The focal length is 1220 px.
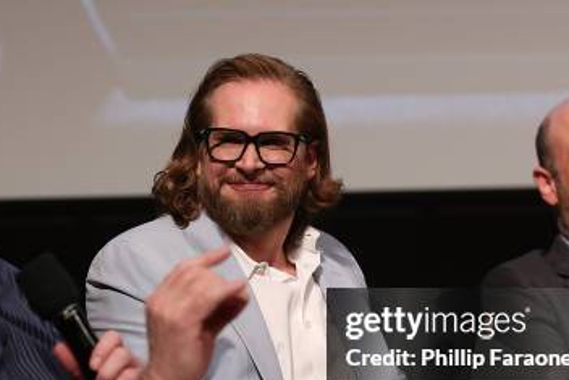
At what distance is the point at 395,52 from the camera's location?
4209 millimetres

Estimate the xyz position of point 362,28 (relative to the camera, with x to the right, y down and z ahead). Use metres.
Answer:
(0.27, -0.55, 4.20)

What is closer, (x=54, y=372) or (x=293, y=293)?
(x=54, y=372)

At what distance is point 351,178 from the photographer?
4.18m

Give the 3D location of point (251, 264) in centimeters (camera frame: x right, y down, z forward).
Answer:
(-8, 18, 291)

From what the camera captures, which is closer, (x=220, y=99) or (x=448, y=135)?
(x=220, y=99)

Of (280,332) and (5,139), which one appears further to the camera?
(5,139)

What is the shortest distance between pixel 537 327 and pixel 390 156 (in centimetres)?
110

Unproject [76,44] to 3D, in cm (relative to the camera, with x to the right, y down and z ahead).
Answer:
(-70, -49, 411)

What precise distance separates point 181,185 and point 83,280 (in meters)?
1.20

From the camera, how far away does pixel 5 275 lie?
215 cm

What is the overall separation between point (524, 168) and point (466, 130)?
0.24 meters

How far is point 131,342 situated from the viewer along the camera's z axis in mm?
2687

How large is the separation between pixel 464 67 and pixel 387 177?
457 millimetres

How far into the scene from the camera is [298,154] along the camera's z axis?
2972 mm

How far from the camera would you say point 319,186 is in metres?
3.18

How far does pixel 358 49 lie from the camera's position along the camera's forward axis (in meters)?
4.19

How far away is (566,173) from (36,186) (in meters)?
1.74

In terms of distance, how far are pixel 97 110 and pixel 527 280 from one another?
1599 millimetres

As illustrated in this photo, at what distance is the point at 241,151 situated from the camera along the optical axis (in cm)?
292

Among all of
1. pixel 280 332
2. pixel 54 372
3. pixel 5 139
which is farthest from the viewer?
pixel 5 139

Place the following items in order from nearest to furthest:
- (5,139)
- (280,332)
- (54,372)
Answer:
(54,372) → (280,332) → (5,139)

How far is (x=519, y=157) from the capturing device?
4.19 m
